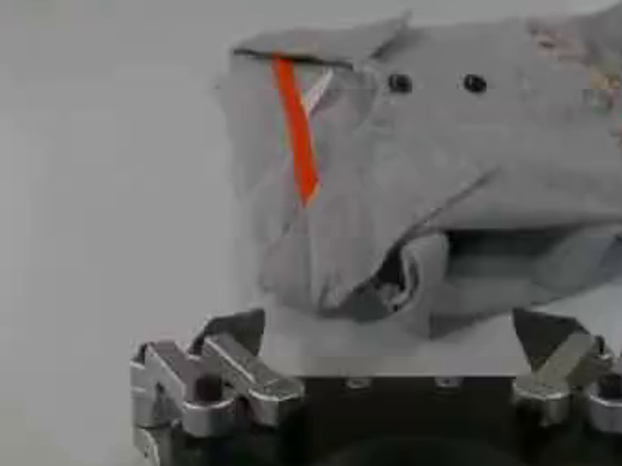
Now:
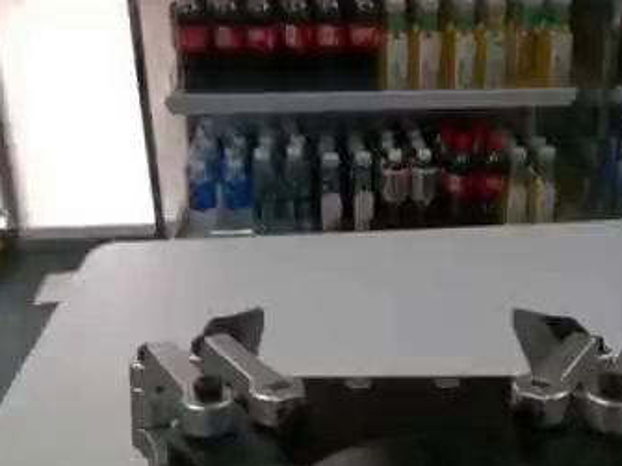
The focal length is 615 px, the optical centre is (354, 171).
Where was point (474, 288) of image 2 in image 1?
[173, 3]
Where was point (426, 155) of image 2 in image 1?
out of view
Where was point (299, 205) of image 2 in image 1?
hidden
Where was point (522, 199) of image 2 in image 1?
out of view
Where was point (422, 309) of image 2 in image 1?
[114, 26]
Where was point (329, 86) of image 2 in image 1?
out of view
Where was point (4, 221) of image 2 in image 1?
out of view
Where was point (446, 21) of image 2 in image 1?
out of view
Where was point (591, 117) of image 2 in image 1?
out of view
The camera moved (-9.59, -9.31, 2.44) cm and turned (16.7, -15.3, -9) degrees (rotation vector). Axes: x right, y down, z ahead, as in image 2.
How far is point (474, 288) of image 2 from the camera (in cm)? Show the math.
In image 1: (173, 3)
Lens distortion: small
Without the rotation = (173, 3) rotated by (-16.7, 15.3, 9) degrees = (359, 178)
Parallax in x = 359 - 474 = -115 px
Pixels from centre = 359 - 354 = 5 px
Depth = (focal length * move right - pixels from centre * move ahead) / parallax = (615 * (-9.59) - 5 * 2.44) / (-115) = (-5897.85 - 12.2) / (-115) = -5910.05 / (-115) = 51.4 cm
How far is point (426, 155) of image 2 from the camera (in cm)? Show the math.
In image 1: out of view, so can't triangulate
Estimated depth: about 138.7 cm
